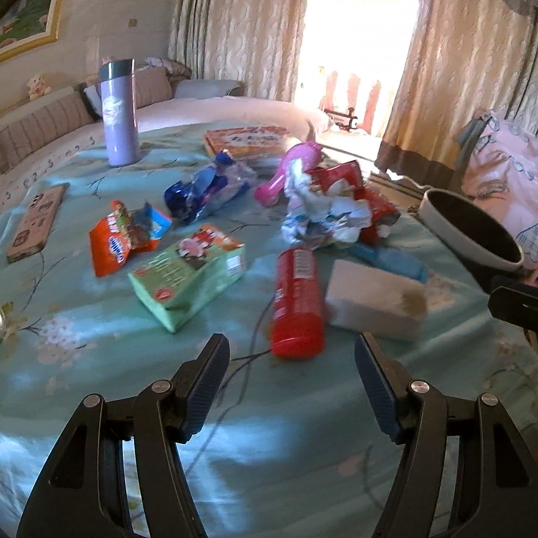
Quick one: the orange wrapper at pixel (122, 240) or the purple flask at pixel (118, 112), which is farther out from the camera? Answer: the purple flask
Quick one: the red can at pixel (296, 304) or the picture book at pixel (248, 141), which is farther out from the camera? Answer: the picture book
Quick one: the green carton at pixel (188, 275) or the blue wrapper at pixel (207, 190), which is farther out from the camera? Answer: the blue wrapper
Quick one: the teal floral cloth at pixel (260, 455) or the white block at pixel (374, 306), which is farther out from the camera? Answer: the white block
